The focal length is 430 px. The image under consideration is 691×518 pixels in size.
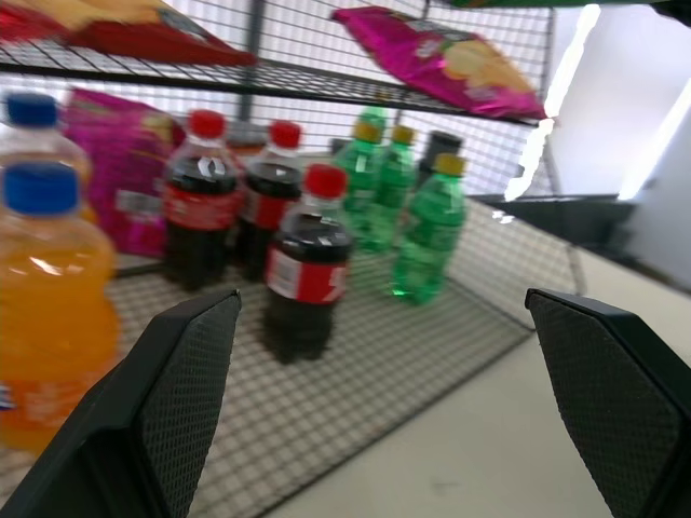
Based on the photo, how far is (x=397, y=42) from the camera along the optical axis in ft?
1.194

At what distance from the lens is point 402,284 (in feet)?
1.507

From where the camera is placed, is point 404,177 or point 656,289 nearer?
point 404,177

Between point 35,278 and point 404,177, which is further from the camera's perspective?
point 404,177

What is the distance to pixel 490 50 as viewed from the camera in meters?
0.367

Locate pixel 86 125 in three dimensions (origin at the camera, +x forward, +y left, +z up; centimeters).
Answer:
(42.6, 26.5, 14.0)

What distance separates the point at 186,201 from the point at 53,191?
168mm

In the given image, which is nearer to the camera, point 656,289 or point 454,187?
point 454,187

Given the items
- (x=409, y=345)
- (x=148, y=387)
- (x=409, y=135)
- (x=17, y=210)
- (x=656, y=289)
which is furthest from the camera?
(x=656, y=289)

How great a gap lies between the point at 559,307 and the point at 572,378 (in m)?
0.015

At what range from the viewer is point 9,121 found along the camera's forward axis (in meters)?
0.247

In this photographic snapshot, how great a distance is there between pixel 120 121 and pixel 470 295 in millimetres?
439

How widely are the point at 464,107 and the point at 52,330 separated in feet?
1.063

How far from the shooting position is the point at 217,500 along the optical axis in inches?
9.04

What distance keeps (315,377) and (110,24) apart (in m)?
0.261

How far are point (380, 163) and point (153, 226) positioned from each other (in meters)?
0.252

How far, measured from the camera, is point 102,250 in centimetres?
20.2

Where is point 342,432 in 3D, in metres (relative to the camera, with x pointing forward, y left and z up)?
(0.291, 0.001, -0.119)

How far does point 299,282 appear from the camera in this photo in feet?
0.981

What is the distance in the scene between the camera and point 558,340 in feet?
0.293

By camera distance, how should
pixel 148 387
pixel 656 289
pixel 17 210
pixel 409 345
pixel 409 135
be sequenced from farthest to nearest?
1. pixel 656 289
2. pixel 409 135
3. pixel 409 345
4. pixel 17 210
5. pixel 148 387

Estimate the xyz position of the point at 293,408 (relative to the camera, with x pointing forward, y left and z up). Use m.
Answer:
(0.300, 0.037, -0.105)

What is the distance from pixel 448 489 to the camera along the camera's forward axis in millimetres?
271
